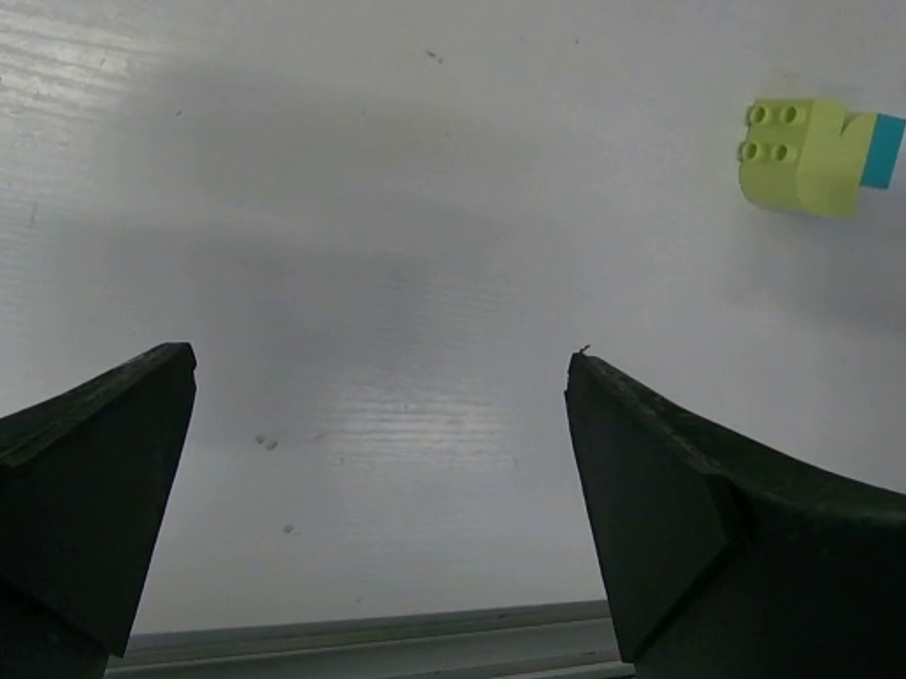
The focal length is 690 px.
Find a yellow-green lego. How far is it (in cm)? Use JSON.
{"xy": [803, 155], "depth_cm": 28.8}
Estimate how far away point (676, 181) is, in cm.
30.7
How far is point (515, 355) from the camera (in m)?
0.298
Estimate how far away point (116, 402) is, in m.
0.111
